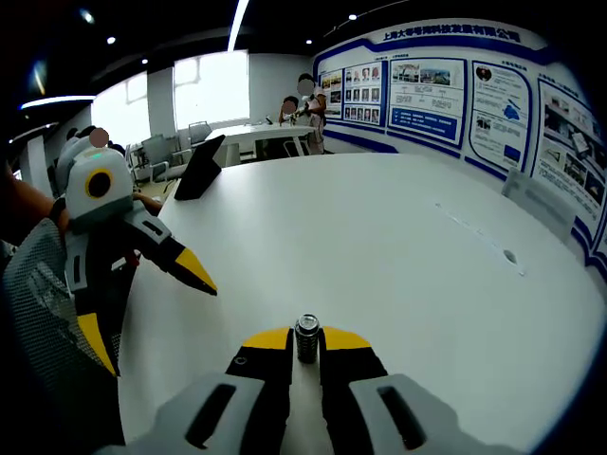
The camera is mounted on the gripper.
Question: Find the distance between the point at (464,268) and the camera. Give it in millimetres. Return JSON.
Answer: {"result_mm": 219}

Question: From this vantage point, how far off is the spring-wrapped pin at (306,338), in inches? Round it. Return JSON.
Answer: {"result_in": 4}

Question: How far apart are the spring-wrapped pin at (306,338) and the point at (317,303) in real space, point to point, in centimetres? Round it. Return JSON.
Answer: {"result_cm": 8}

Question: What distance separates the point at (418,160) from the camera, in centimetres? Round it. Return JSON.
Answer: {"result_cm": 79}

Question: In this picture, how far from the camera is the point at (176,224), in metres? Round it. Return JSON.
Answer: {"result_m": 0.31}

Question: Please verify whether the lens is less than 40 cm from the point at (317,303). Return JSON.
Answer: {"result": true}

